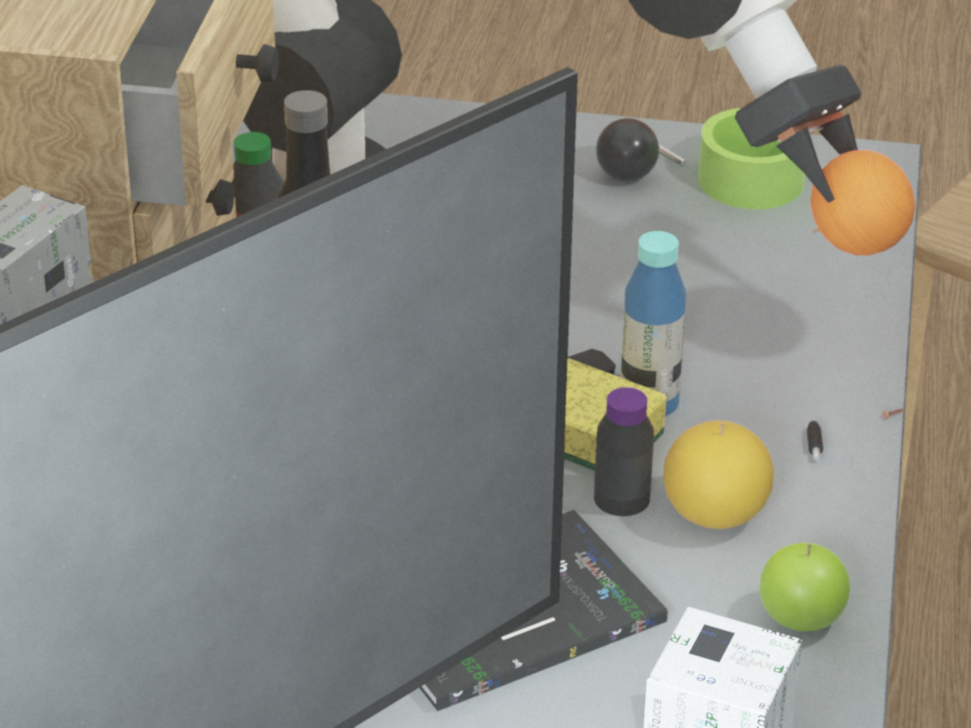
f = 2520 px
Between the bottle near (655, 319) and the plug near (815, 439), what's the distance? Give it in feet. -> 0.5 ft
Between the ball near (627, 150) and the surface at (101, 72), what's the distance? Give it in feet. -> 2.1 ft
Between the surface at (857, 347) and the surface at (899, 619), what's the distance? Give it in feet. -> 3.6 ft
